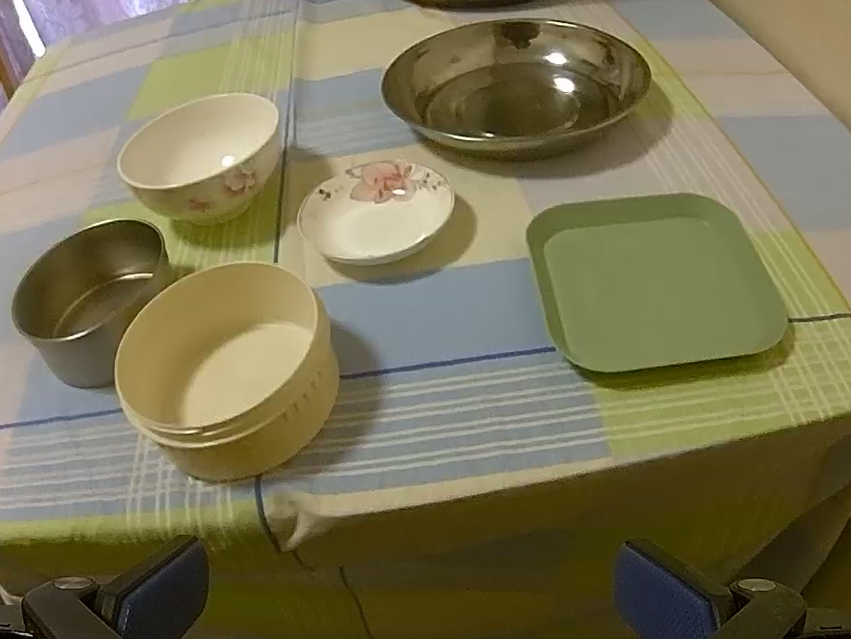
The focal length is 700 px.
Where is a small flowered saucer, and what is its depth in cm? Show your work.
Pixel: (376, 210)
Edges: (309, 245), (447, 181)
Span in the image = sqrt((447 - 309)^2 + (245 - 181)^2) = 152 px
Physical span: about 10.3 cm
Depth = focal length * physical span / span in the image = 700 * 10.3 / 152 = 47.4 cm
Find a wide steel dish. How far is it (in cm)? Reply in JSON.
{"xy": [515, 85], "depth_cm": 55.2}
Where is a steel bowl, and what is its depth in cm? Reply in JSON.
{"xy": [88, 298], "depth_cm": 46.9}
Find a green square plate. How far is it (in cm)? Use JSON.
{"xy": [654, 283], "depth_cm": 39.5}
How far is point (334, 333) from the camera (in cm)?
41.2
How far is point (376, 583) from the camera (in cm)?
56.6
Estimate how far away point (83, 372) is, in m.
0.404
